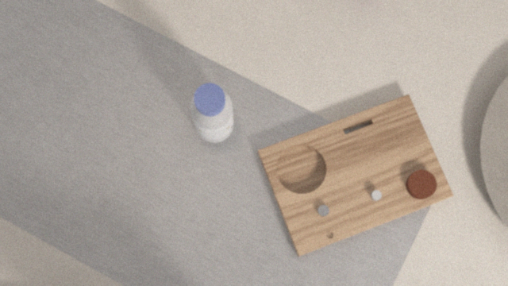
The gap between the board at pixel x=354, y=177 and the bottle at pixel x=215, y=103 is 3.7 centimetres.
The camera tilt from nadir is 12 degrees.
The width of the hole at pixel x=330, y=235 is 0.7 centimetres.
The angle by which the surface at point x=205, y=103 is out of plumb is 90 degrees.
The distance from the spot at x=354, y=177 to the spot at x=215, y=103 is 18.1 centimetres.
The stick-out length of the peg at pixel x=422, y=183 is 1.1 centimetres.
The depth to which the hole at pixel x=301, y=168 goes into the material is 1.4 centimetres.
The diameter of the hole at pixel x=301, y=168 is 5.4 centimetres.
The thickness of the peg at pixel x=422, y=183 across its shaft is 3.1 centimetres.
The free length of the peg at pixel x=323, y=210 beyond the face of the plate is 0.6 centimetres.
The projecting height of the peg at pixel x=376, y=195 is 1.0 centimetres.
